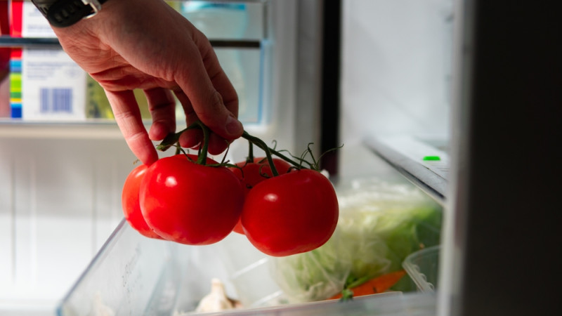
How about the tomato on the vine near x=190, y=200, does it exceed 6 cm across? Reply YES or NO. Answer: YES
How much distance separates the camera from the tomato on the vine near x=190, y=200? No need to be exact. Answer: Approx. 54 cm
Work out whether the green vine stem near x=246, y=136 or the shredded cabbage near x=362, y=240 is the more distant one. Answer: The shredded cabbage
